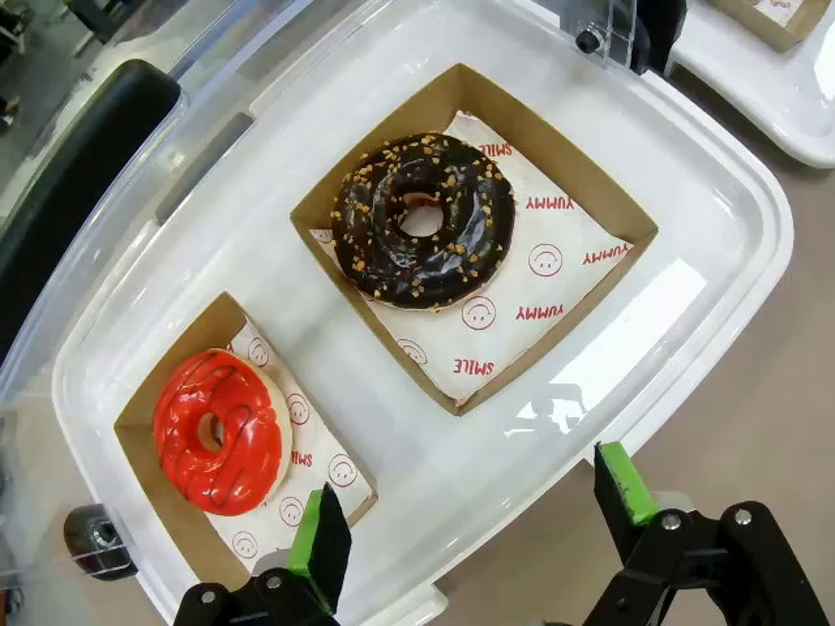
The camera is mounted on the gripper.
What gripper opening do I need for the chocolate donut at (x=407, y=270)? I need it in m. 0.09
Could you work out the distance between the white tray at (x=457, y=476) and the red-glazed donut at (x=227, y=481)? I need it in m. 0.12
